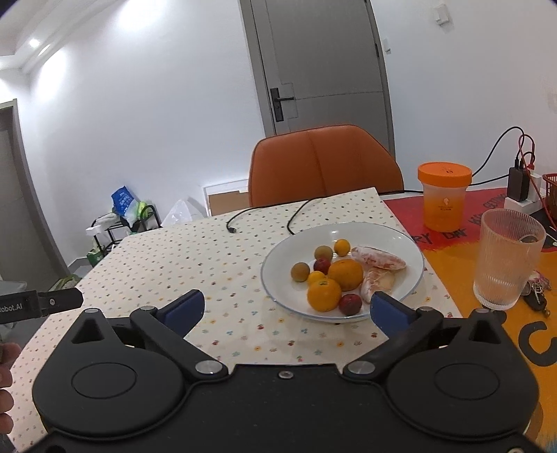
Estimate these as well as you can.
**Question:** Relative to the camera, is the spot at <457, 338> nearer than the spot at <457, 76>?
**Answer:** yes

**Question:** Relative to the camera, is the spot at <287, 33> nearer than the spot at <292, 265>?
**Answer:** no

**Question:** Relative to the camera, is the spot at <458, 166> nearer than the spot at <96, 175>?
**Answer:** yes

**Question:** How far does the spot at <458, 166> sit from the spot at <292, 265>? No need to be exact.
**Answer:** 351 mm or so.

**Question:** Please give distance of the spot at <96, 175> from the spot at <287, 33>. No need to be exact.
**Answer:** My estimate is 1950 mm.

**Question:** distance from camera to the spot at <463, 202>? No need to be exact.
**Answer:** That's 382 mm.

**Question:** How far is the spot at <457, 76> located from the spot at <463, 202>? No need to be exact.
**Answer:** Around 784 mm, point to point.

